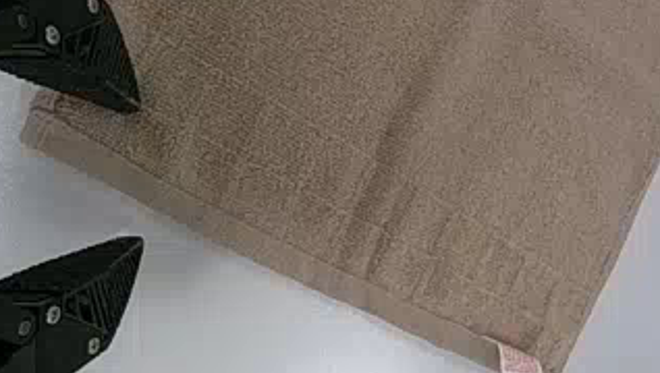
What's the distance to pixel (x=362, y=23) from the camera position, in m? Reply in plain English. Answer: About 0.222 m from the camera.
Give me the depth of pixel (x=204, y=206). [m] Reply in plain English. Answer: Pixel (x=204, y=206) sits about 0.200 m away.
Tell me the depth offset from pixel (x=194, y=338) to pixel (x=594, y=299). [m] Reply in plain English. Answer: By about 0.090 m.
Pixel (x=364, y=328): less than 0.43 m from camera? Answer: yes
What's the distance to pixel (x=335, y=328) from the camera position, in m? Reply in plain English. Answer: That's 0.233 m.
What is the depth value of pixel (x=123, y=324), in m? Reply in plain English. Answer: 0.196 m or so.
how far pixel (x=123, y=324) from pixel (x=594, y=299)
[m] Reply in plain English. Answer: Roughly 0.278 m in a straight line.
